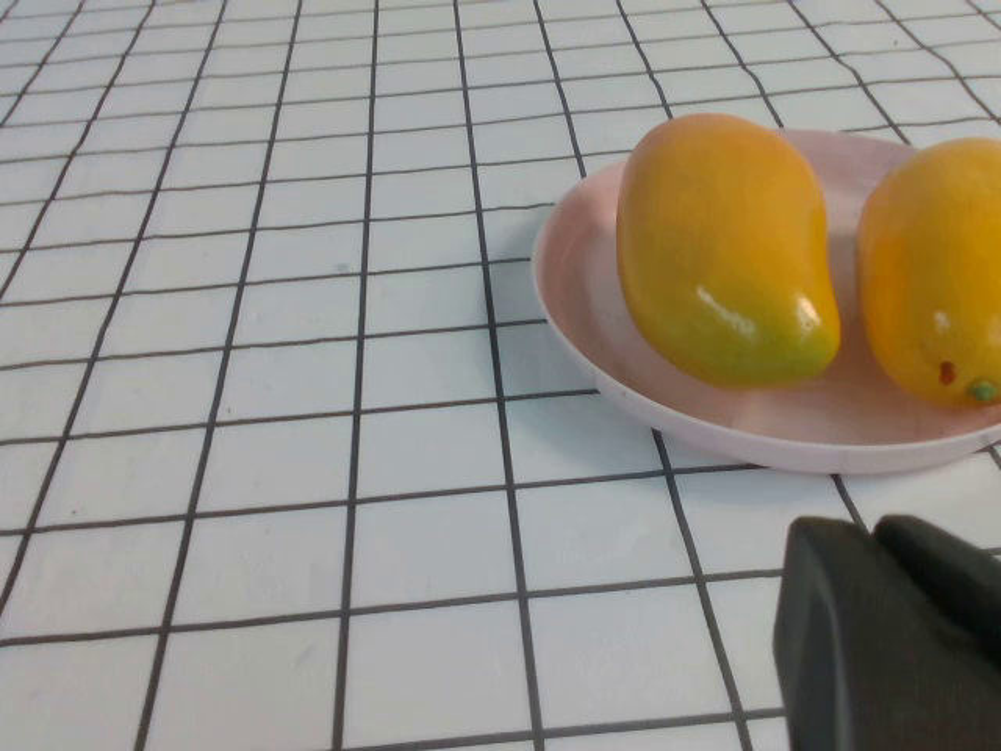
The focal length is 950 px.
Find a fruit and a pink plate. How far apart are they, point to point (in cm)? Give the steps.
Fruit: at (724, 277), depth ≈ 27.6 cm
Pink plate: at (846, 421), depth ≈ 29.8 cm
Difference across the image ≈ 6.1 cm
Depth difference = 29.8 - 27.6 = 2.2 cm
Total distance = √(difference across the image² + depth difference²) = √(6.1² + 2.2²) = 6.5 cm
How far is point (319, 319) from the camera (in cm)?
35.7
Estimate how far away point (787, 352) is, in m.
0.270
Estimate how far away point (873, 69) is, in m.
0.485
